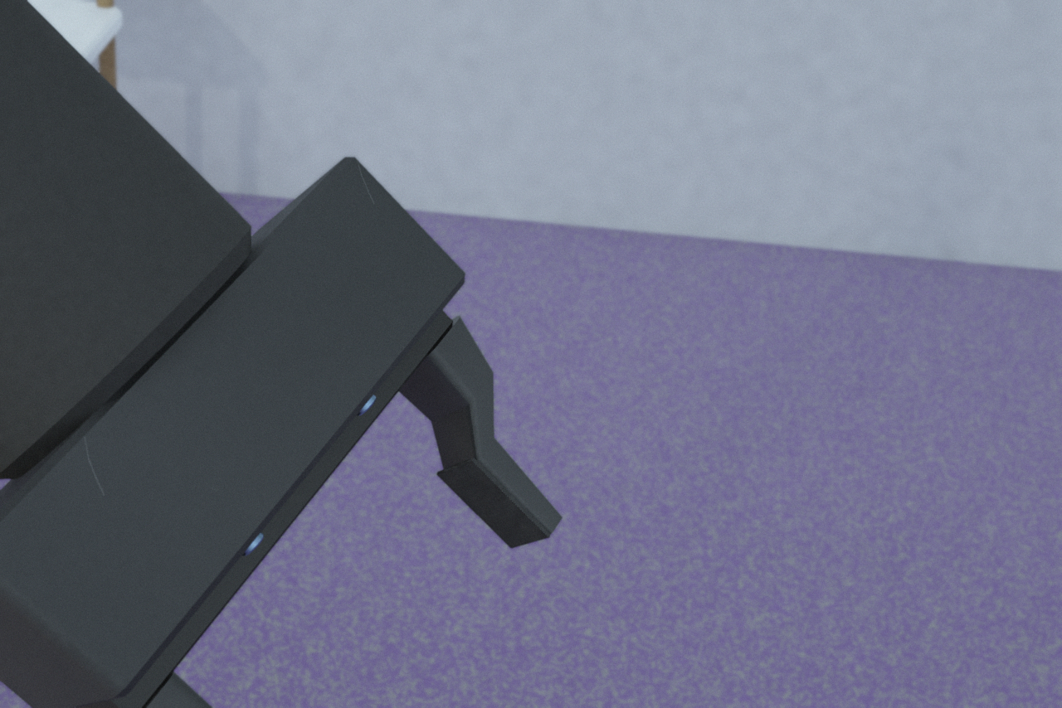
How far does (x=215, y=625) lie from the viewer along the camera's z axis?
1.65m

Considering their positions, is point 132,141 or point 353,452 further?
point 353,452

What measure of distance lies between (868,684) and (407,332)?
155.9 cm

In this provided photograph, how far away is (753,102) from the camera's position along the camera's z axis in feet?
8.82

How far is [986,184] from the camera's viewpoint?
9.147 ft

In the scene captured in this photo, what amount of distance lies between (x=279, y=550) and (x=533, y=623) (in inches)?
13.73

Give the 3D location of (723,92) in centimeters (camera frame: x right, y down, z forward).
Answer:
(37.7, -51.2, 267.6)

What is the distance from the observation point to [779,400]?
7.463ft

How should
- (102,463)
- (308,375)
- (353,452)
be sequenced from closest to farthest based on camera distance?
(102,463) → (308,375) → (353,452)

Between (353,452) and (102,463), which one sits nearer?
(102,463)

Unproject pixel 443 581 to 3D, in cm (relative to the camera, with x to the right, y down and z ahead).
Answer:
(-11.3, 29.4, 176.8)

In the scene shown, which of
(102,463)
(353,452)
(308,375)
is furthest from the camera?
(353,452)

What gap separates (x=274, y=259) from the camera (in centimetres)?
23.9

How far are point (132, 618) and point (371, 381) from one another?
5.9cm

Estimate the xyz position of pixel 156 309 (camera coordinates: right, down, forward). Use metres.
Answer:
(-0.059, -0.007, 0.215)

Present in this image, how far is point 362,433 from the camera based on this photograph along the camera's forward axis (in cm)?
25.4

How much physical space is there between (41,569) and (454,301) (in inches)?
88.75

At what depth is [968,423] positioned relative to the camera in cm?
228.2

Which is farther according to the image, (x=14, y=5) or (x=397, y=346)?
(x=397, y=346)

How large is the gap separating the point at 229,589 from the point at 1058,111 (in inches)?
108.81

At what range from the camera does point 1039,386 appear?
242.3 centimetres

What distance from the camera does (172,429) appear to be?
220 mm

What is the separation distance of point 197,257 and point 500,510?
0.286ft
